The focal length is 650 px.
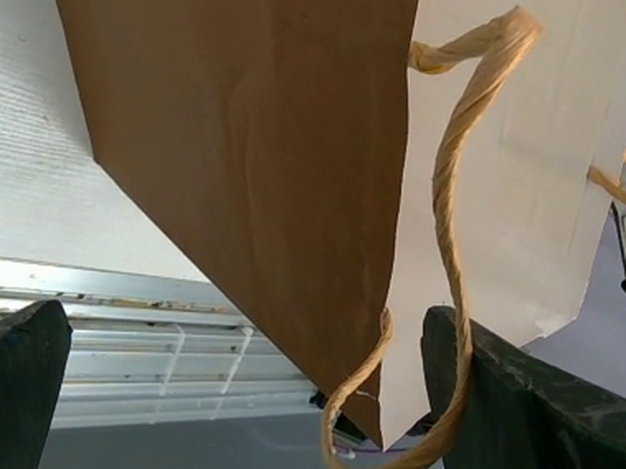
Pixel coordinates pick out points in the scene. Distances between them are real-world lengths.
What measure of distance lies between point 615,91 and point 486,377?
0.163 meters

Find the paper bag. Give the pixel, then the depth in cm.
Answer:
(245, 90), 21.2 cm

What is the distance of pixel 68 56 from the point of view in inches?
14.43

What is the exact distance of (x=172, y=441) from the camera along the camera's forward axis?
57.5 cm

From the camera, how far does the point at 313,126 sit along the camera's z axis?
0.615ft

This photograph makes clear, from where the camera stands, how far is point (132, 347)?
1.645ft

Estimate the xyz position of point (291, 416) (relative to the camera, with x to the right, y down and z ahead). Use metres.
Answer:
(-0.023, 0.190, 0.671)

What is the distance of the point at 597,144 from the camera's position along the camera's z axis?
24.3 cm

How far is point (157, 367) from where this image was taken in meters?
0.525

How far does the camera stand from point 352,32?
16.0cm

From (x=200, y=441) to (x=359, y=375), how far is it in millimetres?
449

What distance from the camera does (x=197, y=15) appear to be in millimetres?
220

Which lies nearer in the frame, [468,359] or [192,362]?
[468,359]

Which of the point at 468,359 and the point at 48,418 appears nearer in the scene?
the point at 468,359

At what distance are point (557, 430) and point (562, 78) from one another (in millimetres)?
185

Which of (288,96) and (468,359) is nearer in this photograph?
(468,359)

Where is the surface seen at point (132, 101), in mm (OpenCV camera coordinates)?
(-86, -63, 305)

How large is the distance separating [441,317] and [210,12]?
132 millimetres
